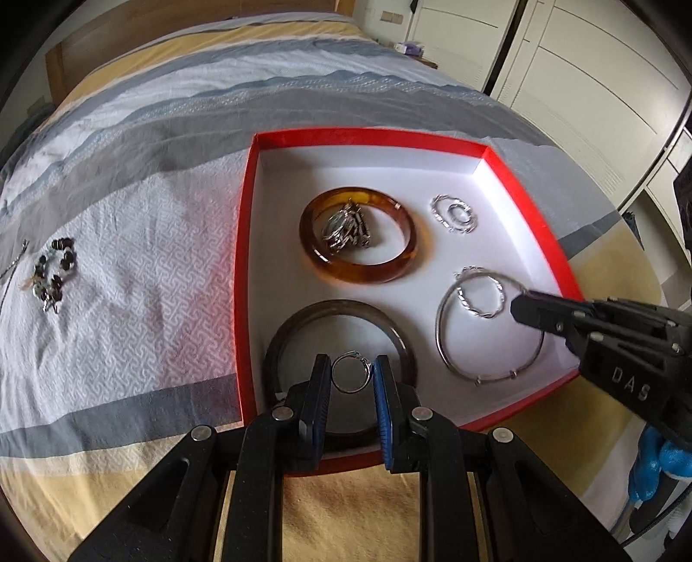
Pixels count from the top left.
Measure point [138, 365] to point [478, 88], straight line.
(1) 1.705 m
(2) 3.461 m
(1) 1.705 m

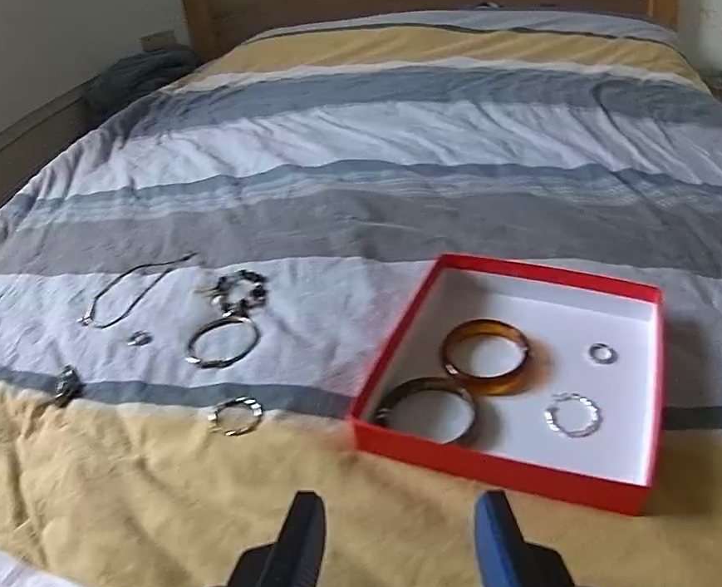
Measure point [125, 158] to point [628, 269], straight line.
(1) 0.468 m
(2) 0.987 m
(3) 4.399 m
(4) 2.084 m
(2) 0.987 m

